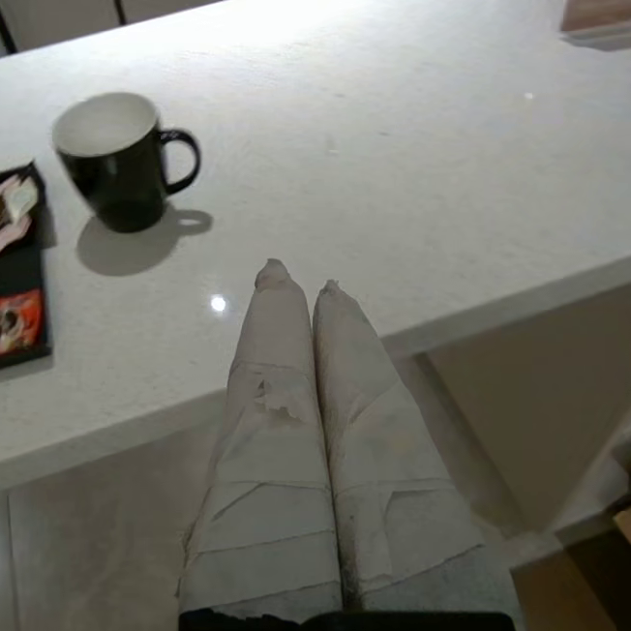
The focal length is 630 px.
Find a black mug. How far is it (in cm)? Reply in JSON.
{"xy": [121, 160], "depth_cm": 48.3}
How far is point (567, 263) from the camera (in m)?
0.498
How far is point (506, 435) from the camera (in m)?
1.090
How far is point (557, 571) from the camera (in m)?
1.148
